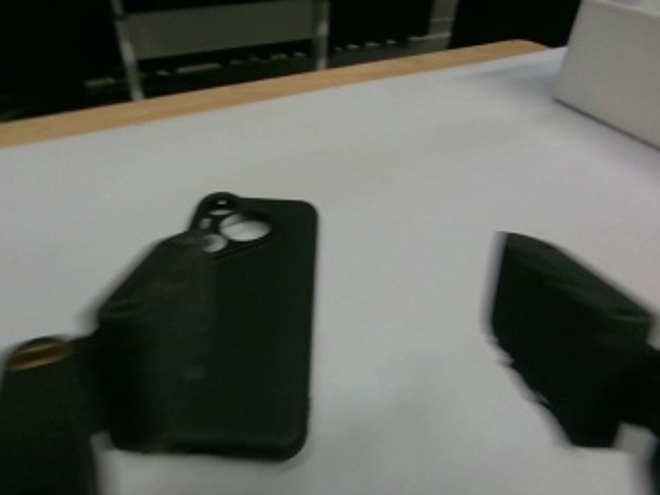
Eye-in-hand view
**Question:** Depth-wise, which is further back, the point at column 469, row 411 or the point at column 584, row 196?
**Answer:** point at column 584, row 196

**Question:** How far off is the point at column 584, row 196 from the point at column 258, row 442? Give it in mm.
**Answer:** 287

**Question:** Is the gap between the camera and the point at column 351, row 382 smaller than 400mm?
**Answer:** yes

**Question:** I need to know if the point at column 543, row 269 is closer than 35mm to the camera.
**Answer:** no

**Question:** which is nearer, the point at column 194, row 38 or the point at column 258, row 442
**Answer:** point at column 258, row 442

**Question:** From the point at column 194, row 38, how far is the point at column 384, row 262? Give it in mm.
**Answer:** 1593

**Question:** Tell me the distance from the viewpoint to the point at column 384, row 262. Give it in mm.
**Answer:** 262

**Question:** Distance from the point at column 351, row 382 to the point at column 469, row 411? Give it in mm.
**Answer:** 51

